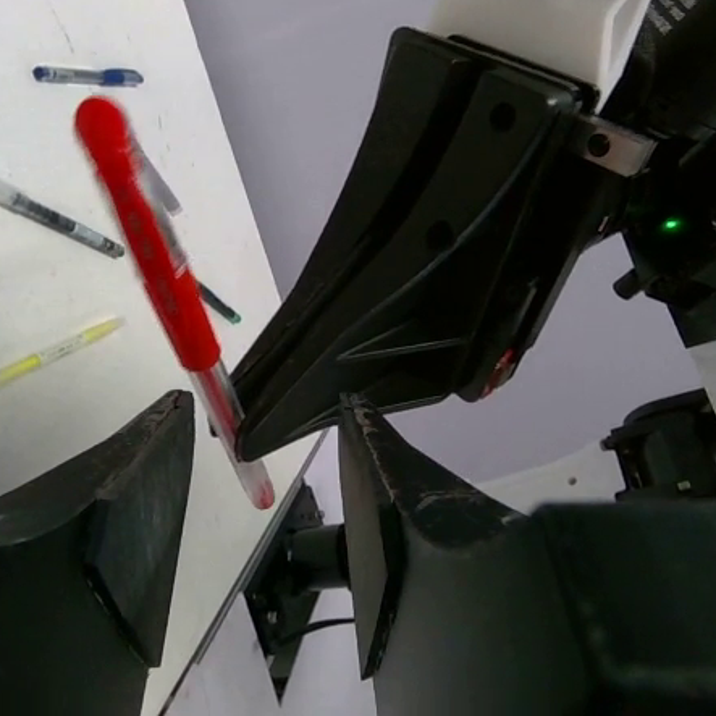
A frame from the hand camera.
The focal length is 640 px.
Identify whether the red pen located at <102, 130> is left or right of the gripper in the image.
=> Left, I think.
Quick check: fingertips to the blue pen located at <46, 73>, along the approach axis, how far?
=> About 35.1 centimeters.
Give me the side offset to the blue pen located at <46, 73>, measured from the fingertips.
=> From here, 17.1 centimeters to the left.
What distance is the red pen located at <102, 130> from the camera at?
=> 10.2 centimeters, roughly.
